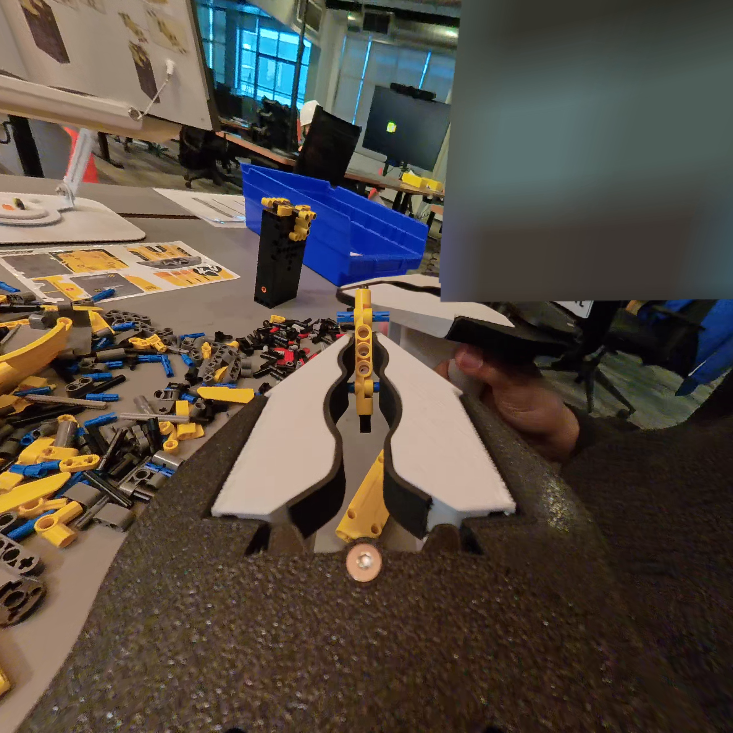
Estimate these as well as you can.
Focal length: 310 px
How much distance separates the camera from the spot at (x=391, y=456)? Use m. About 0.076 m
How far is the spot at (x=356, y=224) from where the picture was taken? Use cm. About 64.7 cm
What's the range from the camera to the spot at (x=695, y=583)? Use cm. About 13.4 cm
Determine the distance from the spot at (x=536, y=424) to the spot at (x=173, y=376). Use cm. About 27.3 cm
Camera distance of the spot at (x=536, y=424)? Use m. About 0.220 m
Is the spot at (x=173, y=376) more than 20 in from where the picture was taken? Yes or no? No
